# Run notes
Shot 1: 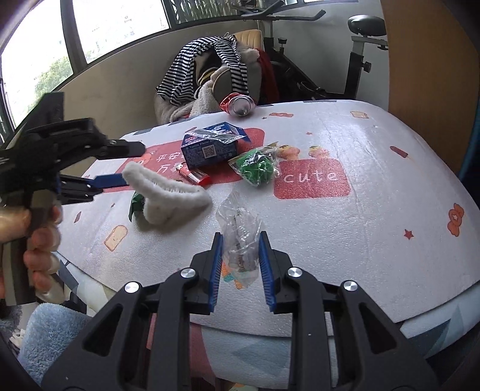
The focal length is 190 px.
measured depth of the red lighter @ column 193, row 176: 0.273 meters
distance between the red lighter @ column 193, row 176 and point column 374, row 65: 1.100 meters
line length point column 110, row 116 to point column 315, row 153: 1.186 meters
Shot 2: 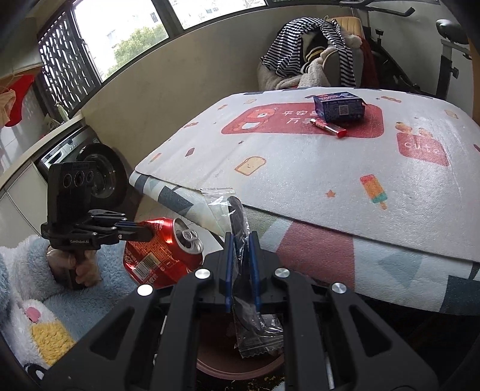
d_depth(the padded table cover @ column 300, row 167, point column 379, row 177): 0.067 meters
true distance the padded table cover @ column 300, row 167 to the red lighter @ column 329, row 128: 0.110 meters
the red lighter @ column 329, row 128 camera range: 0.279 meters
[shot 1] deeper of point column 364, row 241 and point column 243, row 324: Point column 364, row 241
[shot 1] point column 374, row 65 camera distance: 0.619 meters
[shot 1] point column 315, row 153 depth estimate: 0.258 meters
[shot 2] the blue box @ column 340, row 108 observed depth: 0.268 meters
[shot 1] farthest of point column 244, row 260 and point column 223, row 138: Point column 223, row 138
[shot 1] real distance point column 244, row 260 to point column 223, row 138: 0.201 meters
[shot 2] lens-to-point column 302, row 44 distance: 0.641 meters
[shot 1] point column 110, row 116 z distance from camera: 0.872 meters
